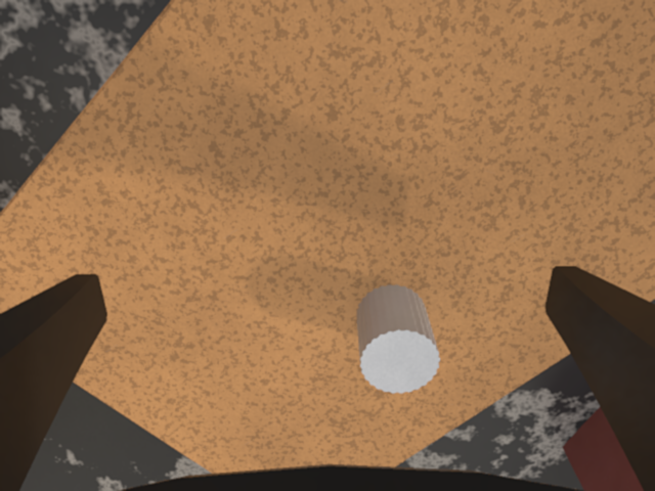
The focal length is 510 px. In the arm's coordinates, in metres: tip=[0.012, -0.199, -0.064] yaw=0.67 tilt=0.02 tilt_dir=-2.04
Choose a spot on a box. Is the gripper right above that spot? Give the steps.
Box: pixel (337, 202)
Where the gripper would land: (326, 244)
Offset right in the image ≈ 0.003 m
Offset up in the image ≈ 0.012 m
Image right, in the arm's axes = (cos(yaw), sin(yaw)) = (cos(0.67), sin(0.67)) = (0.784, 0.621)
Image up, in the arm's axes = (-sin(yaw), cos(yaw)) = (-0.621, 0.784)
Move = offset right · image right + offset up · image up = 0.003 · (0.784, 0.621) + 0.012 · (-0.621, 0.784) = (-0.005, 0.011) m
Goal = tip + move = (0.012, -0.199) + (-0.005, 0.011) = (0.007, -0.188) m
Length of the move = √((-0.005)² + 0.011²) = 0.012 m
Lined up (within 0.02 m)? 0.012 < 0.02, so yes
